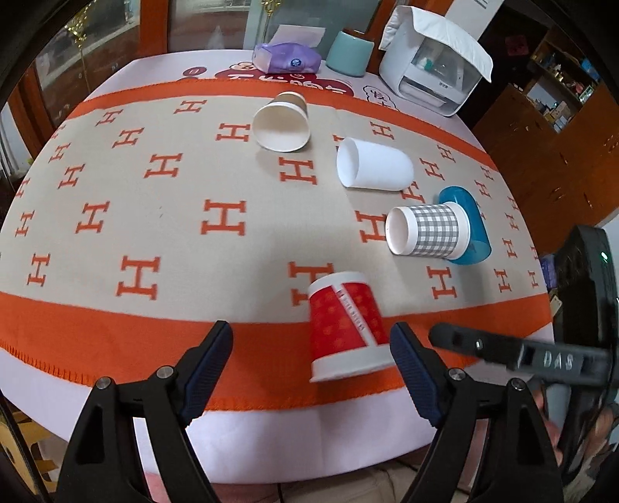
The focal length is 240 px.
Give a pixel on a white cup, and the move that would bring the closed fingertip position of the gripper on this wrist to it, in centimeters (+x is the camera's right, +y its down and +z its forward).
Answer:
(373, 170), offset (7.8, -14.3, 12.8)

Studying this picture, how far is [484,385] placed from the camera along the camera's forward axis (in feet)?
0.203

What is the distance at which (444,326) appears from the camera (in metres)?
0.139

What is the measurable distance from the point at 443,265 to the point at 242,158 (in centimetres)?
30.0

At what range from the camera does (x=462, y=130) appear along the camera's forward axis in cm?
56.5

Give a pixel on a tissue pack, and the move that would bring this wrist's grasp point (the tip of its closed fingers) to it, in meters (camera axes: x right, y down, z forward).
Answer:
[286, 58], offset (-0.046, -0.483, 0.248)

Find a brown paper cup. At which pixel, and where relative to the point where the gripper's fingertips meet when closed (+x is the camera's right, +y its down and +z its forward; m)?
(282, 124), offset (-0.031, -0.209, 0.133)

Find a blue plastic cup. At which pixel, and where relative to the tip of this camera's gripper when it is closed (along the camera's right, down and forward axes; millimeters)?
[477, 226], offset (221, -82, 120)

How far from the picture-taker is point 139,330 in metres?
0.169

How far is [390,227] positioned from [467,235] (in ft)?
0.311

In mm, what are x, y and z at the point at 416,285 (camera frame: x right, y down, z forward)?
(128, 27, 261)

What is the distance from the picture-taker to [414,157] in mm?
377

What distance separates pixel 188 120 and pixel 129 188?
0.481 feet

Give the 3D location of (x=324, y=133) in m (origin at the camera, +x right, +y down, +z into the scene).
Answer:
(0.026, -0.203, 0.335)

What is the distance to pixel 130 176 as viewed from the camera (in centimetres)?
22.5

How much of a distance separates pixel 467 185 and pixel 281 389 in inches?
19.53

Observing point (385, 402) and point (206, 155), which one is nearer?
point (385, 402)

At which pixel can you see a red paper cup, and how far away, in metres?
[344, 325], 0.160 metres

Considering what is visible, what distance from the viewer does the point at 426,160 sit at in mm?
385

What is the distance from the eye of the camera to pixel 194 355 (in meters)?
0.085

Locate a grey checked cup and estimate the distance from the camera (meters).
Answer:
(426, 236), 0.228 meters

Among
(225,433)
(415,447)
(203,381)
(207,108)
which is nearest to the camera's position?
(203,381)

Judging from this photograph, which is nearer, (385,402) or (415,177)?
(385,402)
